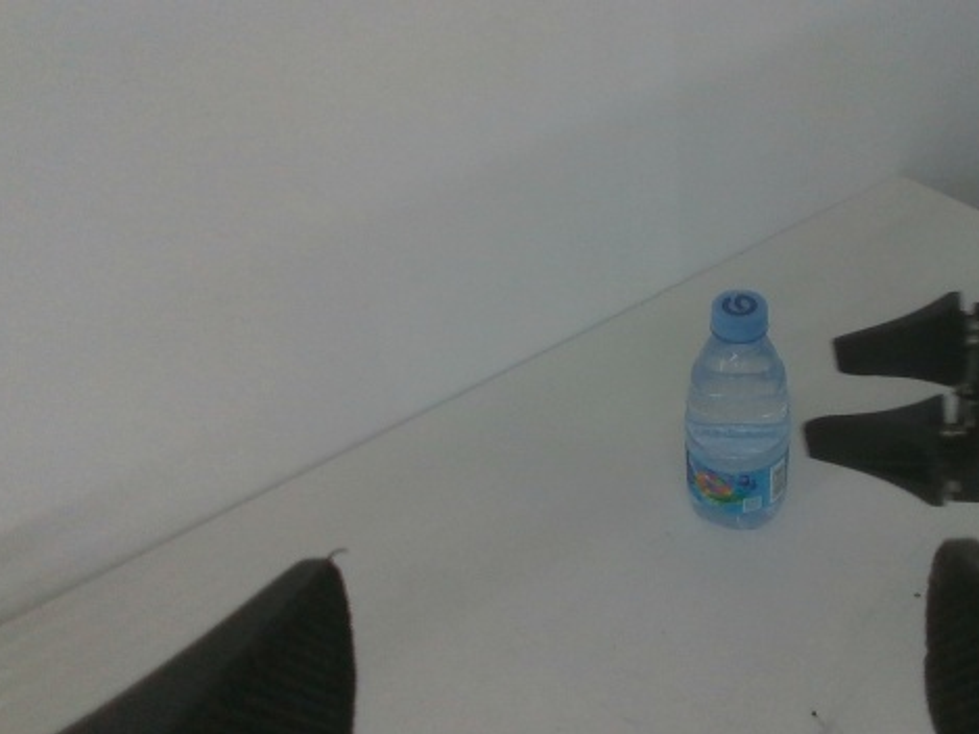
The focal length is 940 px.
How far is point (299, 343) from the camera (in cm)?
62.5
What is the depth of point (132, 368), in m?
0.568
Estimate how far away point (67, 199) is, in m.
0.495
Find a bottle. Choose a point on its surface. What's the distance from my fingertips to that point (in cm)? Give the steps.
Where the fingertips would meet: pixel (649, 606), depth ≈ 11.9 cm
Bottle: pixel (737, 436), depth ≈ 53.5 cm
Forward = object depth − fingertip depth = 53.5 − 11.9 = 41.6 cm
Right of the fingertips ≈ 6.3 cm
Down from the fingertips ≈ 0.4 cm
Distance = √(forward² + right² + down²) = √(41.6² + 6.3² + 0.4²) = 42.1 cm
